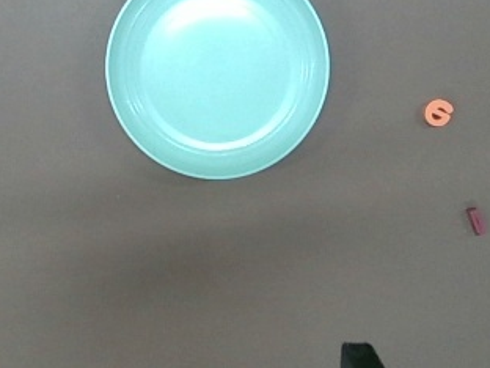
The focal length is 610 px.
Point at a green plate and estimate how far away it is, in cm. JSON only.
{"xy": [219, 49], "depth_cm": 55.4}
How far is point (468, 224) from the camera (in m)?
0.589
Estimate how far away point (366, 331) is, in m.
0.602
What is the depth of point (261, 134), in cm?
56.2
